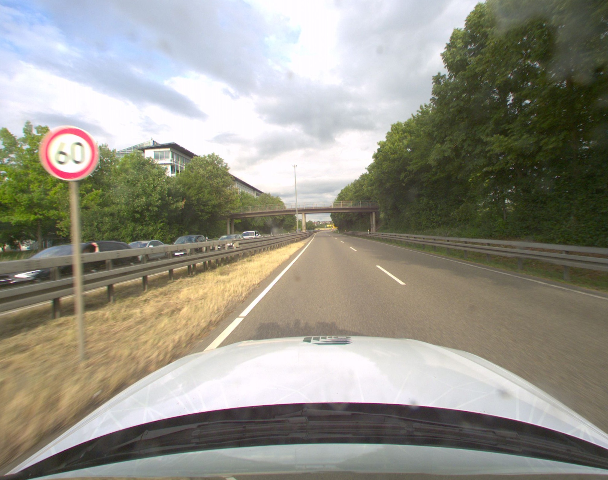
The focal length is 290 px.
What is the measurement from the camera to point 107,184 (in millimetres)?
33665

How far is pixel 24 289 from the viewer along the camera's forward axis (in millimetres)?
4941

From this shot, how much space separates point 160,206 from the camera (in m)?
35.1

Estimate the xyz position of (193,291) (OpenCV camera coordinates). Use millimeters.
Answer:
(-2705, 1237, 7475)

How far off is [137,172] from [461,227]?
112 feet

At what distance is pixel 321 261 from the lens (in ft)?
45.0

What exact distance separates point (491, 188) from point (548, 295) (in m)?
12.5

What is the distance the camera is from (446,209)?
2532cm

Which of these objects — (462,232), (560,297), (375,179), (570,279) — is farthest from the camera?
(375,179)

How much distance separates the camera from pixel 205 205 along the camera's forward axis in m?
43.7

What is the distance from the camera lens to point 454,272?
932 centimetres

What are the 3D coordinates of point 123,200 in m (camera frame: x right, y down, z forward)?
(-18.34, -4.02, 30.84)

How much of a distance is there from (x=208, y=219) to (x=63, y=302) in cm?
4619

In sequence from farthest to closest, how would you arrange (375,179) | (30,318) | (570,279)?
(375,179) → (570,279) → (30,318)

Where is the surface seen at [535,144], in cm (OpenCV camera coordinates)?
(1072, -434, 1255)

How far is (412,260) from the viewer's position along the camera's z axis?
503 inches

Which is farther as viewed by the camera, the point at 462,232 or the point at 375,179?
the point at 375,179

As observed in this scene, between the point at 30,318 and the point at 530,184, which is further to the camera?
the point at 530,184

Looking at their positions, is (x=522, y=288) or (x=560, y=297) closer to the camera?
(x=560, y=297)

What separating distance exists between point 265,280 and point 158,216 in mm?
31243

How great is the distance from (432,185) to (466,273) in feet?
65.0

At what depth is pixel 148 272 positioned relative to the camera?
816 centimetres

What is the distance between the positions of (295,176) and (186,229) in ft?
56.8
